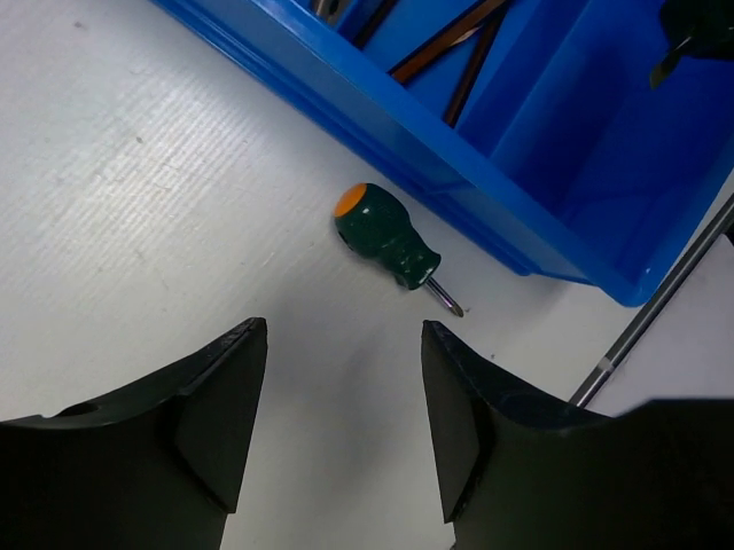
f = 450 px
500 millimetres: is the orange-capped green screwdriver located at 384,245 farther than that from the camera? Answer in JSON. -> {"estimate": false}
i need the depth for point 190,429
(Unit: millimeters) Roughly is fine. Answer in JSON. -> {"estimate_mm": 85}
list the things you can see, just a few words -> screwdriver, blue bin, brown rod-like items, gripper jaws, pale tabletop
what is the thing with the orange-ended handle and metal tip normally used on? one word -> screws
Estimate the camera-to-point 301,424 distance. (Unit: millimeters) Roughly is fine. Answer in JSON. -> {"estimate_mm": 249}
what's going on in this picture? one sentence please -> a gripper's two dark jaws are open over a pale surface, with a stubby green and orange screwdriver lying next to a blue bin.
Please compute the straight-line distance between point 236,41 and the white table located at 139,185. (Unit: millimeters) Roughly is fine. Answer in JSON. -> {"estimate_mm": 80}
